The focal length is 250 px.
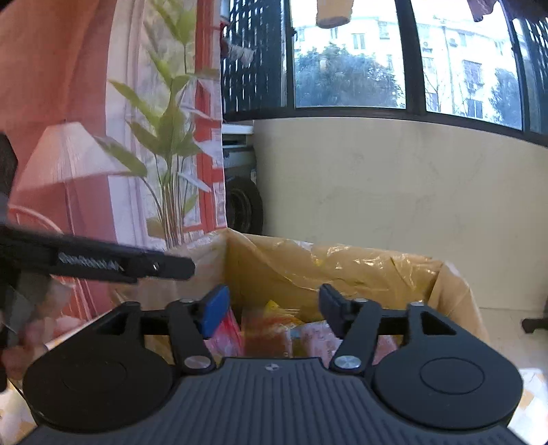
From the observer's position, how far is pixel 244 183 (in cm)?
127.2

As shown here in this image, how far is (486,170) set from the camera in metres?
0.90

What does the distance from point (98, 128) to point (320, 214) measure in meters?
1.12

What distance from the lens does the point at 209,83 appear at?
65.8 cm

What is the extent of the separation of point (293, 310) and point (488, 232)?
1.28m

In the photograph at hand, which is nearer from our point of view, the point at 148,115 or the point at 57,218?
the point at 57,218

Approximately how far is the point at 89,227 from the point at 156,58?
0.44 meters

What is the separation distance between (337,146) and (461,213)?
72.5cm

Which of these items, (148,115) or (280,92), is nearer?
(148,115)

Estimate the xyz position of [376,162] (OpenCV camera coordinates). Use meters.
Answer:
(0.517, -0.317, 1.153)

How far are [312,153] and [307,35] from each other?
0.77 meters

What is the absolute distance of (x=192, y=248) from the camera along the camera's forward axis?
29.3cm

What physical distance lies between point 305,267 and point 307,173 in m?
1.08

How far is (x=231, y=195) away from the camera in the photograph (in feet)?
4.02

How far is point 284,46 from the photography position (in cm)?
129.8

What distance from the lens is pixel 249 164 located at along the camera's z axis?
1.36 meters

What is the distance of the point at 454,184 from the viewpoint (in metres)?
1.00

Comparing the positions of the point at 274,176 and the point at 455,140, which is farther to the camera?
the point at 274,176

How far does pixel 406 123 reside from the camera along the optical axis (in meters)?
1.04

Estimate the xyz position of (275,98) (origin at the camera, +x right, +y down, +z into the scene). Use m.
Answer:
(0.030, -0.789, 1.439)

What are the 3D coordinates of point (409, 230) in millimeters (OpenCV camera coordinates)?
(701, 16, 1168)

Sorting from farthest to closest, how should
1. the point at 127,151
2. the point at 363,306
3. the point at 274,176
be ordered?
1. the point at 274,176
2. the point at 127,151
3. the point at 363,306

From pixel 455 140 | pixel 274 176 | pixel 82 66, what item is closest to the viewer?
pixel 82 66
